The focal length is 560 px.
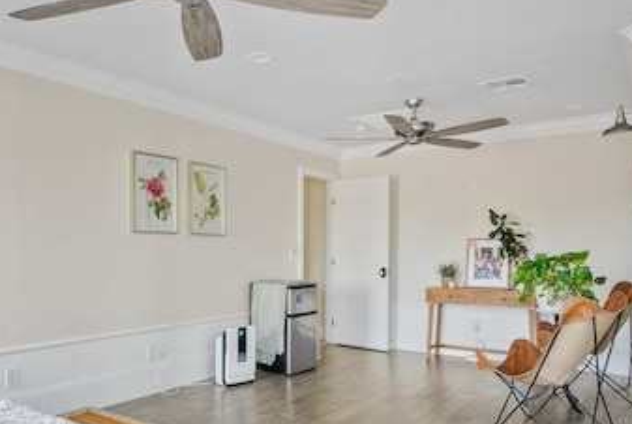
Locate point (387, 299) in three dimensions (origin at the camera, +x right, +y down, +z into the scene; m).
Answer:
(0.79, 1.04, 6.68)

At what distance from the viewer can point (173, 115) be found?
4.84 metres

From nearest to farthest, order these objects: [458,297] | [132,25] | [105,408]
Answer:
[132,25], [105,408], [458,297]

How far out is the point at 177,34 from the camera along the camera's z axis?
3414 mm

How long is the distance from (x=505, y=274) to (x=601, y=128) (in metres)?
1.68

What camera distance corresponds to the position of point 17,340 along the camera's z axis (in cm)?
342

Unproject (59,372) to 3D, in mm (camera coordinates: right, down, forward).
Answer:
(-1820, 1134, 3662)

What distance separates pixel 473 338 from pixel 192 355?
326 cm

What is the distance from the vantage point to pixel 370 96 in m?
4.96

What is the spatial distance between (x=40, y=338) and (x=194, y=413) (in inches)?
48.5

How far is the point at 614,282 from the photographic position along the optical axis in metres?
5.91

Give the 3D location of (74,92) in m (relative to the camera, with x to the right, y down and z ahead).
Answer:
(-1.77, -0.86, 3.95)

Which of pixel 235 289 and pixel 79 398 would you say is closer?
pixel 79 398

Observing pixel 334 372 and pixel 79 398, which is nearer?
pixel 79 398

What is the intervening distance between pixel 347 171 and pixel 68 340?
4.50m

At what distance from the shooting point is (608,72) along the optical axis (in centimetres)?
451

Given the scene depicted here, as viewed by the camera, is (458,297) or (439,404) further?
(458,297)

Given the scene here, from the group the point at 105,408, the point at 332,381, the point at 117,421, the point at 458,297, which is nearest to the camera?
the point at 117,421

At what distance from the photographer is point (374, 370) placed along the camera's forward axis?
560 cm

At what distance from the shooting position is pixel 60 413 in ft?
11.9

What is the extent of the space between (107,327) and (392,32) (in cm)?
286

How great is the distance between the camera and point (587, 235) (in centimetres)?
603

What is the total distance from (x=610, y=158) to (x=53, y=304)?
5.35 metres
